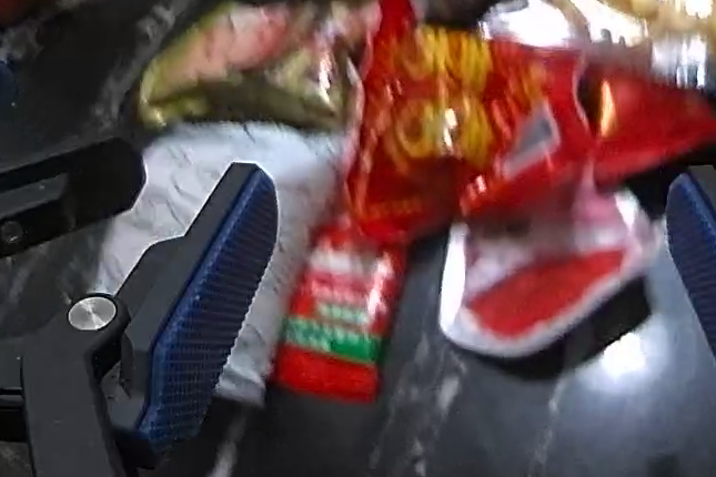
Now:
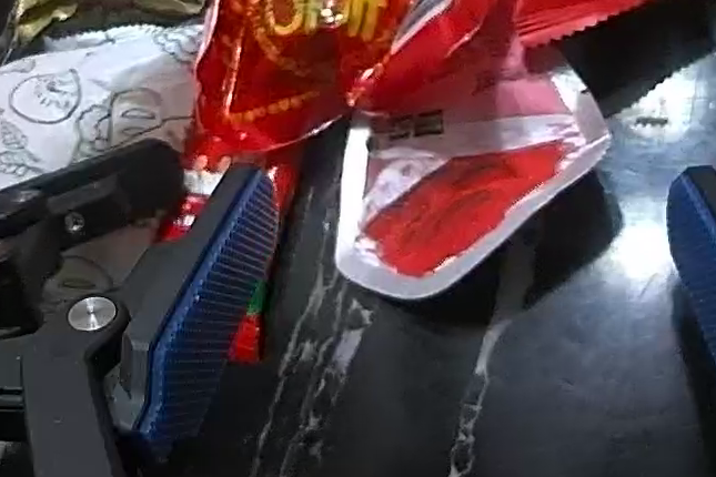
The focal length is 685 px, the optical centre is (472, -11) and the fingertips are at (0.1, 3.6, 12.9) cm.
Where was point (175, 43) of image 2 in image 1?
[329, 152]
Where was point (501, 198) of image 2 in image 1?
[574, 285]
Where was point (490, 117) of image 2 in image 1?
[567, 225]
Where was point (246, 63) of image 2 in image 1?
[375, 169]
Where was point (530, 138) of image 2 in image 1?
[597, 242]
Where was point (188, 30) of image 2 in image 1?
[332, 140]
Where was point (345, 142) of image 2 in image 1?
[448, 234]
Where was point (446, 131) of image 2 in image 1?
[532, 233]
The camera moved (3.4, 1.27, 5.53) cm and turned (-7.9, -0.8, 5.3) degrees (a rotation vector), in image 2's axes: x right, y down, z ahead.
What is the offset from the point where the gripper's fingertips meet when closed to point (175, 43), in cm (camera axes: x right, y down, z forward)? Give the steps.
Match in image 1: (329, 152)
Lens distortion: too large to triangulate
Depth by eye ≈ 16.3 cm
Right of the camera ≈ -7.6 cm
Down from the camera ≈ 1.4 cm
Offset = (right, down, depth) - fingertips = (-7.6, 1.4, 16.3) - (0.1, 3.6, 12.9) = (-7.7, -2.2, 3.4) cm
Would the fingertips close on that exact spot? no
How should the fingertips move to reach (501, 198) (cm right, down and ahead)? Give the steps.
Match in image 1: (574, 285)
Lens distortion: too large to triangulate
Depth by eye ≈ 13.8 cm
Right of the camera ≈ 0.6 cm
Down from the camera ≈ 4.4 cm
Offset = (right, down, depth) - fingertips = (0.6, 4.4, 13.8) - (0.1, 3.6, 12.9) = (0.5, 0.8, 0.9) cm
Would the fingertips close on that exact spot? maybe
